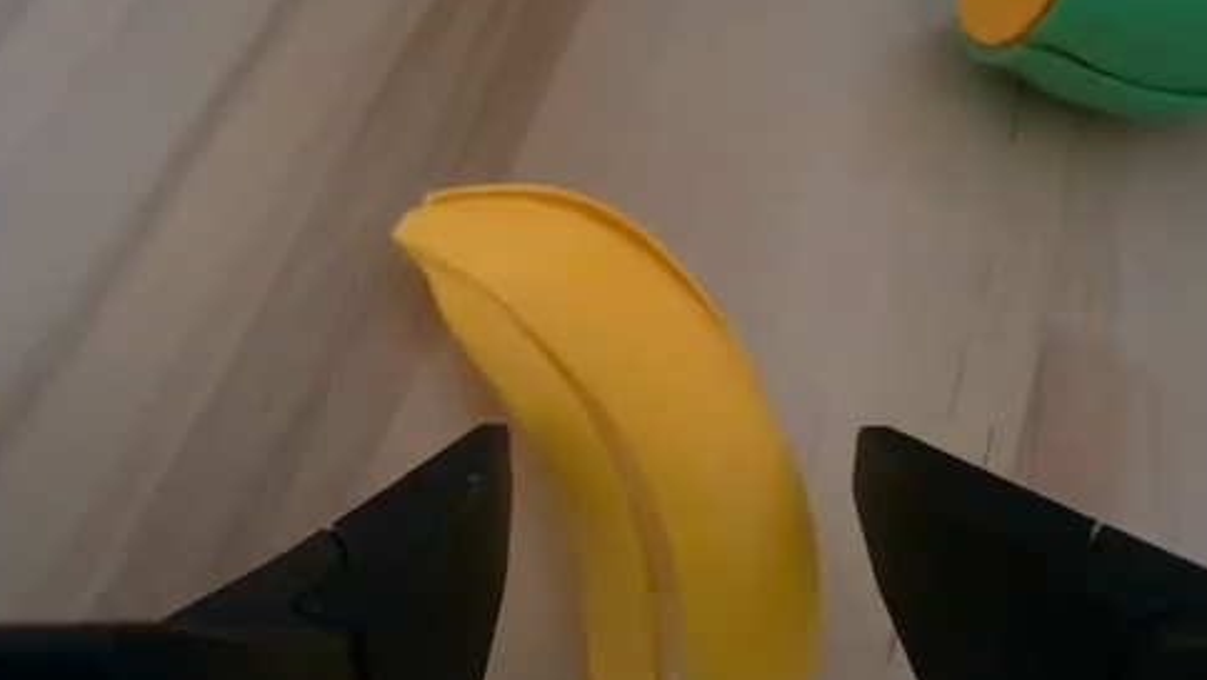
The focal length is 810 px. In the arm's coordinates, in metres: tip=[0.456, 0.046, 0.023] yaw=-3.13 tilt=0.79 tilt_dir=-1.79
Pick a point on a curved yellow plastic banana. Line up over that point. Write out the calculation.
Curved yellow plastic banana: pixel (633, 496)
Spot straight below the gripper: (688, 472)
Error right in the image: about -0.006 m
Error up in the image: about -0.003 m
Image right, in the arm's axes = (cos(yaw), sin(yaw)) = (cos(-3.13), sin(-3.13)) = (-1.000, -0.012)
Image up, in the arm's axes = (-sin(yaw), cos(yaw)) = (0.012, -1.000)
Move = error right * image right + error up * image up = -0.006 * (-1.000, -0.012) + (-0.003) * (0.012, -1.000) = (0.006, 0.003) m
Goal = tip + move = (0.456, 0.046) + (0.006, 0.003) = (0.462, 0.049) m
Distance to move = sqrt(0.006^2 + 0.003^2) = 0.007 m
Lined up before the move (within 0.02 m)? 0.007 < 0.02, so yes
